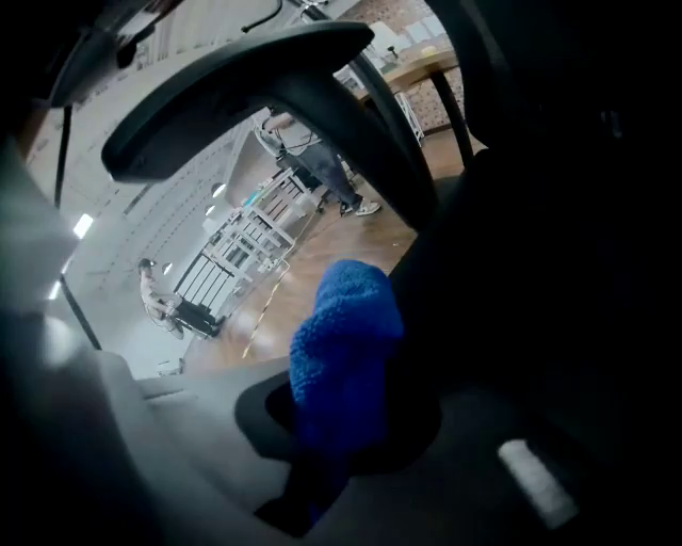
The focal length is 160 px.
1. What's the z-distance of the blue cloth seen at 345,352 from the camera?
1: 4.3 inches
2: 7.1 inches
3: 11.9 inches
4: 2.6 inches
4
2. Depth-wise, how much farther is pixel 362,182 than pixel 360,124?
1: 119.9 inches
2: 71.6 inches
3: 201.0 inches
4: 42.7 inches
2
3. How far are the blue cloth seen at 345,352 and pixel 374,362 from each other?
0.6 inches
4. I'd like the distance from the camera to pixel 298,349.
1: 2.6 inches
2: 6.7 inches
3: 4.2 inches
1
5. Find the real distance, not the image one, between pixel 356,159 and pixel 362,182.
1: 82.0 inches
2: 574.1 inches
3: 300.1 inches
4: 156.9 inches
1
